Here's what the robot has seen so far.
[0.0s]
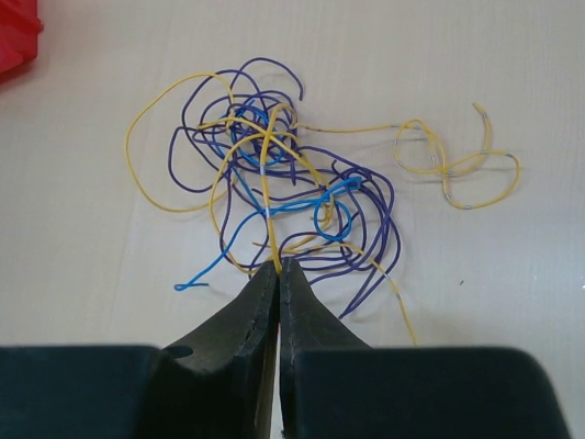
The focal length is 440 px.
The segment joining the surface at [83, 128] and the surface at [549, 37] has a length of 36 cm.
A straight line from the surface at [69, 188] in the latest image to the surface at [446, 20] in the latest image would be 32 cm long.
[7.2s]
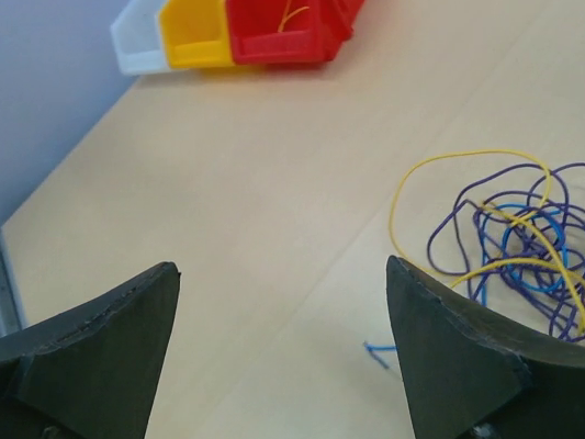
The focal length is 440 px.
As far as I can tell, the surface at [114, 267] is 44 cm from the camera.
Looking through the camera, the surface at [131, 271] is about 43 cm away.
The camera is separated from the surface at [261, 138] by 43 cm.
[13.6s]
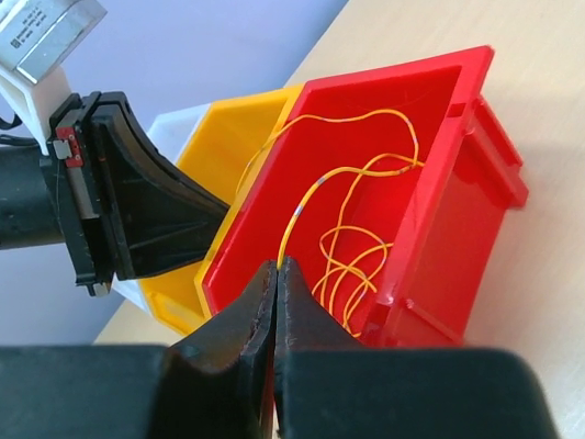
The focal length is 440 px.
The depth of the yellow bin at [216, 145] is 36 cm.
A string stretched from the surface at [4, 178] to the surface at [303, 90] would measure 17 cm.
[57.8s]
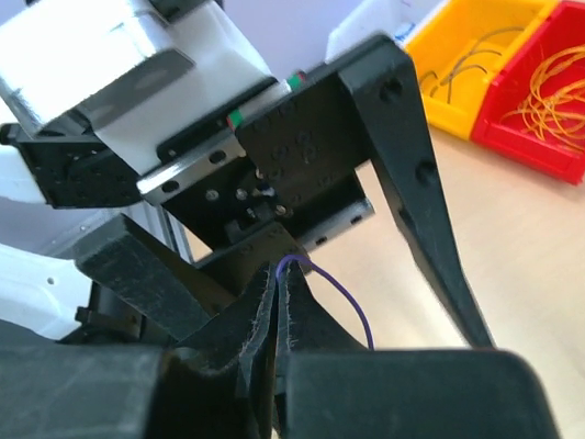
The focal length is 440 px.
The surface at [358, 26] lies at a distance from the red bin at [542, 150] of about 32 cm.
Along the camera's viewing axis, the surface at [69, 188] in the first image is 37 cm out.
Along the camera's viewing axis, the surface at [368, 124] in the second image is 37 cm out.
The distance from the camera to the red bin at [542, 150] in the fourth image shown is 43 cm.
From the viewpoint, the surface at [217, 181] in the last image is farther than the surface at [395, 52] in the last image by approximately 4 cm.
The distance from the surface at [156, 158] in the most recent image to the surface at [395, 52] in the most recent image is 9 cm.
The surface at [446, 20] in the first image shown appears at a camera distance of 27 cm.
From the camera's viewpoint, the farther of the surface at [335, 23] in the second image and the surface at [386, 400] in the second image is the surface at [335, 23] in the second image.
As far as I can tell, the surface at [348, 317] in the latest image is 46 cm from the camera.
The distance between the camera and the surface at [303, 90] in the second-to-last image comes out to 27 cm.
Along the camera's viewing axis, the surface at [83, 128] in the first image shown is 38 cm out.
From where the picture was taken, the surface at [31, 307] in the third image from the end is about 48 cm away.
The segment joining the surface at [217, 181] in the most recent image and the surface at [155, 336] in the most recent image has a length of 35 cm.
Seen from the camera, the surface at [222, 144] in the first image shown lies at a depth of 31 cm.
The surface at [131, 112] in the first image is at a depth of 36 cm.
